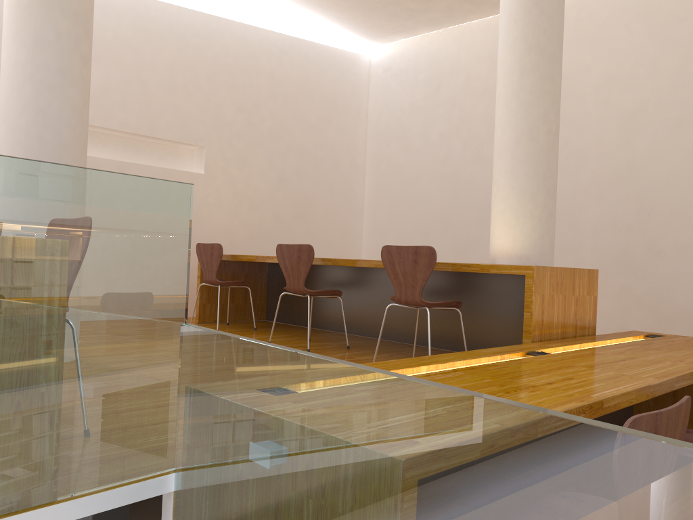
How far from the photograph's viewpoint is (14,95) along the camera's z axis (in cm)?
300

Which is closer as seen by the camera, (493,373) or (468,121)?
(493,373)

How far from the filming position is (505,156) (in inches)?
158

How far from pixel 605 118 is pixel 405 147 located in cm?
229

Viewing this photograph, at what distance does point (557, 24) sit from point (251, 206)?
341 cm

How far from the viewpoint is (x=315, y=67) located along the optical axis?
6754mm

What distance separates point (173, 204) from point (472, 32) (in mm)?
5536

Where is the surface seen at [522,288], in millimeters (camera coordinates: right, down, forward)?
(1120, 183, 3814)

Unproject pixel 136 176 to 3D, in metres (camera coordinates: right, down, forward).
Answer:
(-0.52, -0.21, 1.49)

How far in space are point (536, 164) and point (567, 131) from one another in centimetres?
188

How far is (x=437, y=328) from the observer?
428cm

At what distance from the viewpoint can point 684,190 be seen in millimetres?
4812

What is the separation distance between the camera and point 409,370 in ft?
6.73

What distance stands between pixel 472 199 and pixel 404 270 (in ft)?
10.5

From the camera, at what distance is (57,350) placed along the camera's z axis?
1.36m

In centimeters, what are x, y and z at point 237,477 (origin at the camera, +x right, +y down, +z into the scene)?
(-24, 49, 135)

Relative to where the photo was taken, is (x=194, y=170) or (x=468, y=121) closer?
(x=194, y=170)

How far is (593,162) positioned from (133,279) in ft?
15.8

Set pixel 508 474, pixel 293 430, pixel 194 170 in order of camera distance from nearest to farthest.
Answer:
pixel 508 474 < pixel 293 430 < pixel 194 170

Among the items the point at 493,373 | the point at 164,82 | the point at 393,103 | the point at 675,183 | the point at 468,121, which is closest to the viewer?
the point at 493,373

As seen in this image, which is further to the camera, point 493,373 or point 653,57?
point 653,57

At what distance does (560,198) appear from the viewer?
18.2 ft

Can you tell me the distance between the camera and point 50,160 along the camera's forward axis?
3029mm
